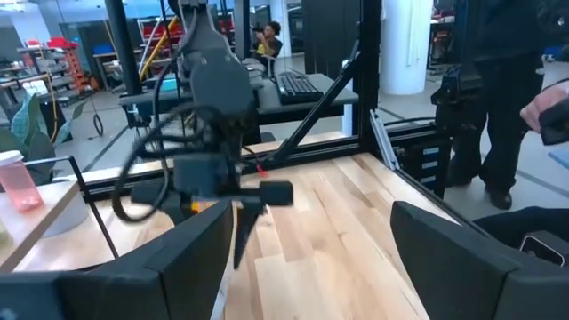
Would the gripper have to move left or right to meet the white cap?
[1] right
[2] left
[2] left
How much farther forward along the approach axis is the white cap than the fingertips?
[1] 8.3cm
[2] 17.7cm
[3] 37.9cm
[4] 3.9cm
[2] 17.7cm
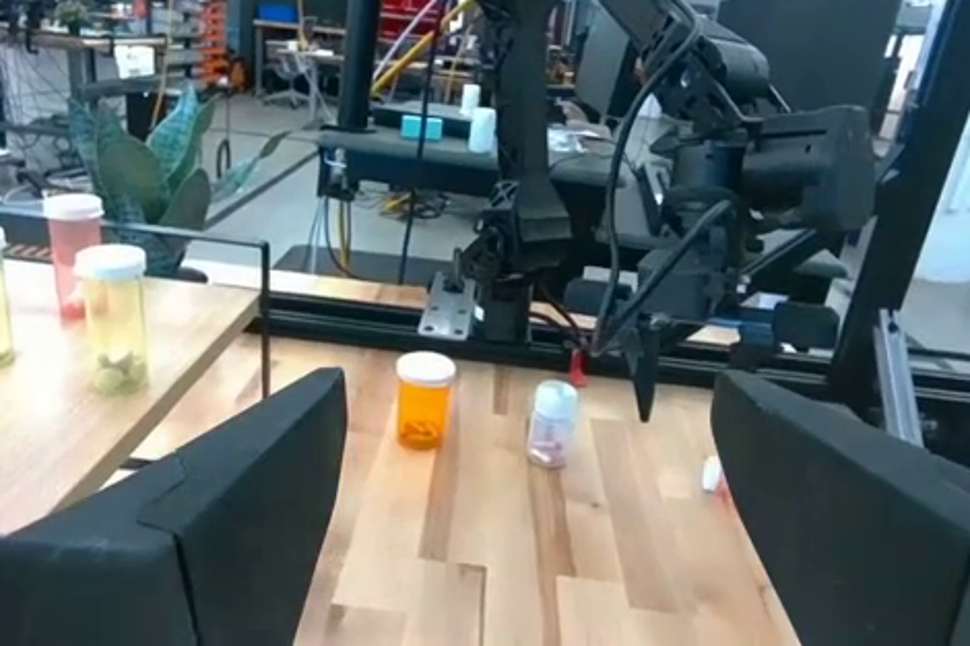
Would the gripper have to move left or right to meet the yellow bottle at (110,263)?
[1] right
[2] left
[2] left
How much farther forward along the approach axis is the yellow bottle at (110,263) than the fingertips?
[1] 16.5cm
[2] 35.0cm
[1] 16.5cm
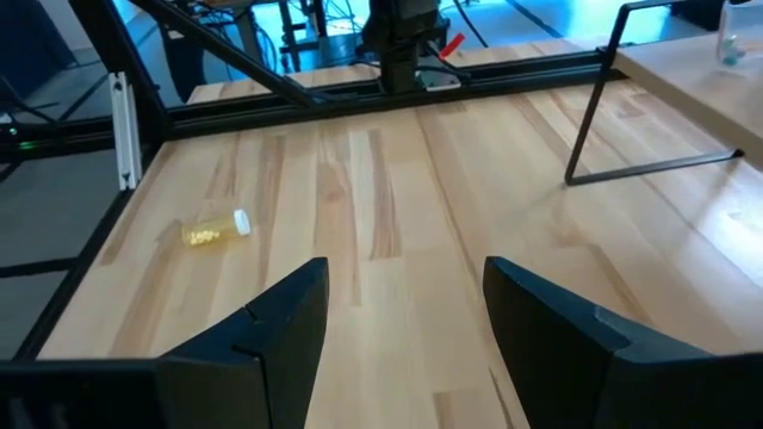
Would the gripper have to move left or right to meet the small amber white-capped medicine bottle at (227,227)?
[1] right
[2] left
[2] left
How much farther forward along the approach axis is the small amber white-capped medicine bottle at (227,227) than the fingertips?
[1] 27.0cm
[2] 52.4cm
[1] 27.0cm
